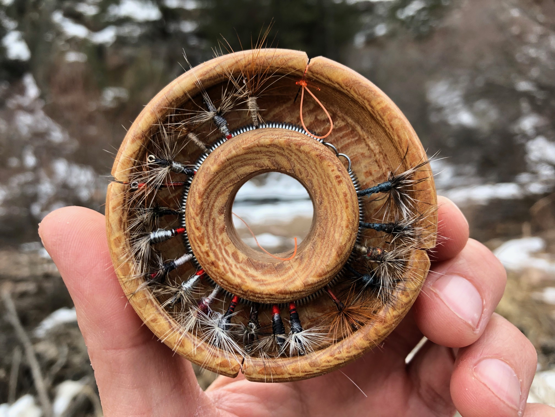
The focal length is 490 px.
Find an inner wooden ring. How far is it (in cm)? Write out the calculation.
Pixel: (252, 262)
Endpoints: (262, 302), (280, 130)
Apparent span = √((280 - 262)² + (302 - 130)²) = 173 px
True span ≈ 3.7 cm
Distance from the camera = focal length · true span / apparent span = 490 · 3.7 / 173 = 10.5 cm
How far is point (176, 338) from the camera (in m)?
0.102
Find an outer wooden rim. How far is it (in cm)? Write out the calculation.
Pixel: (381, 149)
Endpoints: (215, 369), (328, 60)
Apparent span = √((328 - 215)² + (369 - 60)²) = 329 px
True span ≈ 7.0 cm
Distance from the camera = focal length · true span / apparent span = 490 · 7.0 / 329 = 10.4 cm
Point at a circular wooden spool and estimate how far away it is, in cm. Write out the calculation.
Pixel: (292, 158)
Endpoints: (210, 369), (332, 62)
Apparent span = √((332 - 210)² + (369 - 62)²) = 330 px
True span ≈ 7.0 cm
Distance from the camera = focal length · true span / apparent span = 490 · 7.0 / 330 = 10.4 cm
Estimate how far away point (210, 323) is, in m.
0.107
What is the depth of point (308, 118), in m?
0.114
